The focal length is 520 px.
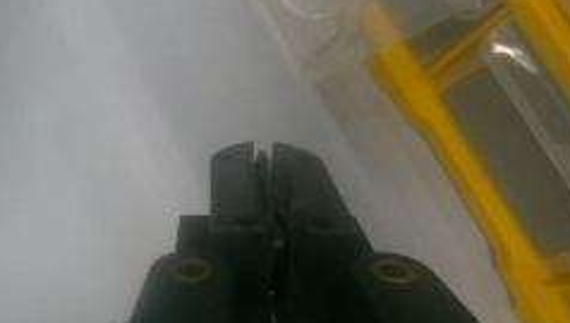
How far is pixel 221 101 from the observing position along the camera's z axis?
0.296 metres

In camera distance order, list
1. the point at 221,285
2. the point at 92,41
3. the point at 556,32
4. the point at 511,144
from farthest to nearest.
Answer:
the point at 92,41 → the point at 511,144 → the point at 556,32 → the point at 221,285

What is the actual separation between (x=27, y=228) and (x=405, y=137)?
0.711 feet

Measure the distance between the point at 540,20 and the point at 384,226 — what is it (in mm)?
135

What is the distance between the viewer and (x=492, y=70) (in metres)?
0.221

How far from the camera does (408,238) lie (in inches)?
11.73

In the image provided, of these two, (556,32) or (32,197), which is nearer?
(556,32)

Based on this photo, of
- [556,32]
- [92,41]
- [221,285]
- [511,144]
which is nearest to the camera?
[221,285]

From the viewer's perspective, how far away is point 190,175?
0.285 metres

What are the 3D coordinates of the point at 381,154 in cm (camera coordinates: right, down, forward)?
(5.3, -0.4, 30.5)

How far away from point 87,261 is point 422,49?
207mm

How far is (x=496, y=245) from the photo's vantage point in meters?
0.288

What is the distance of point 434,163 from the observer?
309mm

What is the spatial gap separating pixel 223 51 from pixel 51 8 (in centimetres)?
10.5

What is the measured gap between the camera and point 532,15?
0.202 metres

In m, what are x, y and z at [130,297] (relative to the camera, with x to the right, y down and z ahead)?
(-0.082, 0.072, 0.267)

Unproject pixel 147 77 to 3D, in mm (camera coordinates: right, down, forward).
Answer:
(-79, -48, 291)

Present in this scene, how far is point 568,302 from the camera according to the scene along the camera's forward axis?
274mm

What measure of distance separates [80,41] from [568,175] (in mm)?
249

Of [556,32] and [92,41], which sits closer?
[556,32]

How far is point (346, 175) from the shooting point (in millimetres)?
300

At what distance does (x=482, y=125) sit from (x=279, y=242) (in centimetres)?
20.9

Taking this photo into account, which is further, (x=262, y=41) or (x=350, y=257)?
(x=262, y=41)
